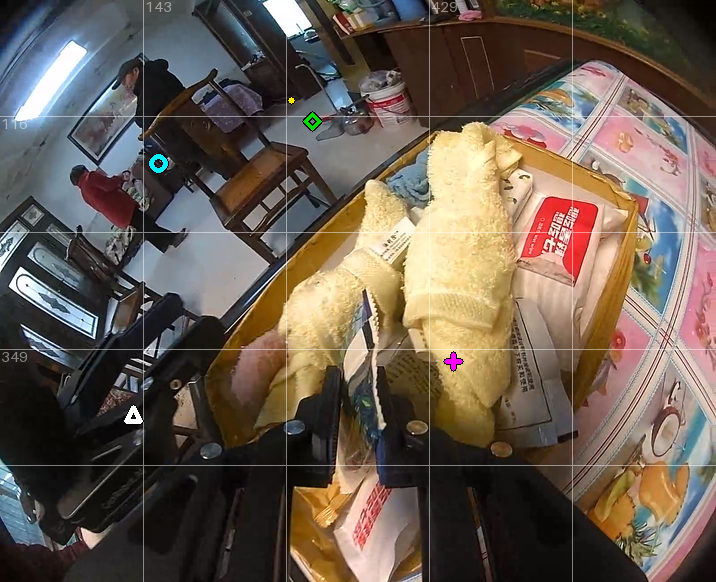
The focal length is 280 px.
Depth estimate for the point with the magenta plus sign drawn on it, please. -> 0.10 m
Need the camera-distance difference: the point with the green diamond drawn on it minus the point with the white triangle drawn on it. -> 2.14 m
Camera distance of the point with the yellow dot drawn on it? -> 2.84 m
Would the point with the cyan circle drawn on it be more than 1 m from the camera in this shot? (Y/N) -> Y
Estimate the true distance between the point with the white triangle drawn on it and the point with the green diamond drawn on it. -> 2.81 m
